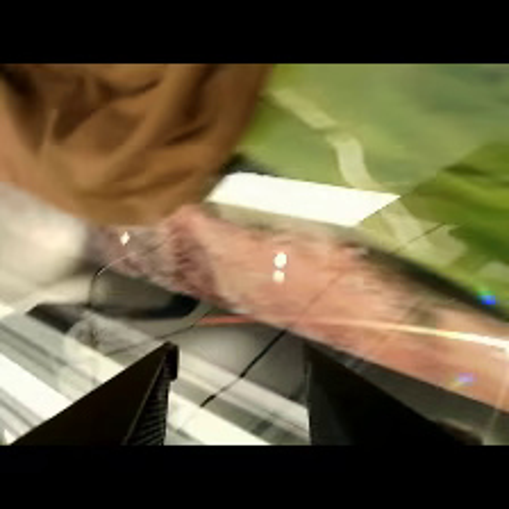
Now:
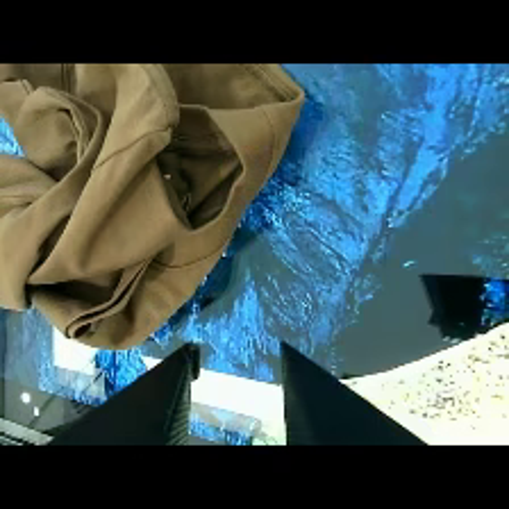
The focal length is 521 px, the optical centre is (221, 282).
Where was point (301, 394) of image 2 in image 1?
on the gripper
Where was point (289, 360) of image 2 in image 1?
on the gripper
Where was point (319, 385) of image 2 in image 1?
on the gripper
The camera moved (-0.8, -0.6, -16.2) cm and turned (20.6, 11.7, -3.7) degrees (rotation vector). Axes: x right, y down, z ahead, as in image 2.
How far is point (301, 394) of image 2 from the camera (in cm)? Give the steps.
In image 1: it moves with the camera, so can't triangulate
Depth by eye ≈ 13.3 cm
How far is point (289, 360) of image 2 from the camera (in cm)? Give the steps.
In image 1: it moves with the camera, so can't triangulate
Depth by eye ≈ 15.1 cm
